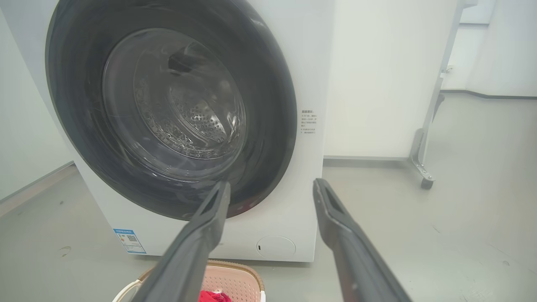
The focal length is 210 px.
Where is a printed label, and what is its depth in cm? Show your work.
Position in the image: (308, 118)
Edges: (307, 133), (309, 110)
Apparent size = sqrt((309 - 307)^2 + (133 - 110)^2) = 23 px
Physical size: about 4.2 cm
Distance from the camera = focal length * physical size / apparent size = 210 * 4.2 / 23 = 38.3 cm
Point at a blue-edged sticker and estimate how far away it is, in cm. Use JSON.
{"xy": [131, 243], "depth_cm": 59.3}
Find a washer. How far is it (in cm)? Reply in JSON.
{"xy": [181, 83], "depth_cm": 40.4}
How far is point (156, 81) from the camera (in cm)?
39.7
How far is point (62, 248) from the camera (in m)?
0.692
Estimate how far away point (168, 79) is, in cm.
39.6
